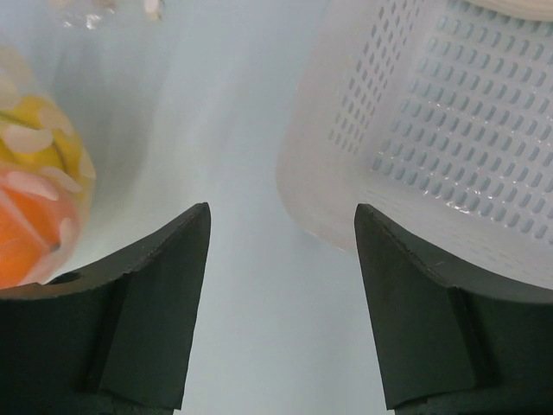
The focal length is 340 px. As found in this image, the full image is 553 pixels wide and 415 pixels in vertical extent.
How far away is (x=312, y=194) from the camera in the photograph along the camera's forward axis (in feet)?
0.620

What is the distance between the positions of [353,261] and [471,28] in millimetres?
195

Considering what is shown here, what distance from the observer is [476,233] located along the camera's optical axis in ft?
0.833

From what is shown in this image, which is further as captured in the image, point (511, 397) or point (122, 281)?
point (122, 281)

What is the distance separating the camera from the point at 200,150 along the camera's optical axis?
31.0cm

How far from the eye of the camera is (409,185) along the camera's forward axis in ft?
0.864

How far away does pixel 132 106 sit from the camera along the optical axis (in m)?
0.325

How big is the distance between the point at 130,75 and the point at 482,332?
353mm

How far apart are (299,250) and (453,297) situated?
22.7 centimetres

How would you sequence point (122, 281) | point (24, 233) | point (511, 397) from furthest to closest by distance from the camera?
point (24, 233), point (122, 281), point (511, 397)

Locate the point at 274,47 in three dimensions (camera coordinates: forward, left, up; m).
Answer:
(0.286, 0.005, 0.137)

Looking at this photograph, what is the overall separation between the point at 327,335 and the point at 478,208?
158mm

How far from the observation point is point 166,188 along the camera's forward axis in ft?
1.056

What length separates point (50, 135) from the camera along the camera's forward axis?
237mm

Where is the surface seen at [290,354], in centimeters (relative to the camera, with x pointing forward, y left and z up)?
(30.1, -0.9, -12.9)

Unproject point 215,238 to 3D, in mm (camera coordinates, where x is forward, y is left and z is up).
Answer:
(312, 60, -27)

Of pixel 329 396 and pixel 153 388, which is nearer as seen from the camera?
pixel 153 388

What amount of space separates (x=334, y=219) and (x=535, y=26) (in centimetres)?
20.2

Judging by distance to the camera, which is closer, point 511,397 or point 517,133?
point 511,397

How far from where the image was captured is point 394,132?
0.856ft

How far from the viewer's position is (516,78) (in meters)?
0.237

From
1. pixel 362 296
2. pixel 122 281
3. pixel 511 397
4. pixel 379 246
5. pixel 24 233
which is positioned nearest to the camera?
pixel 511 397

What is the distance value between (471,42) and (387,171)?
0.356 ft
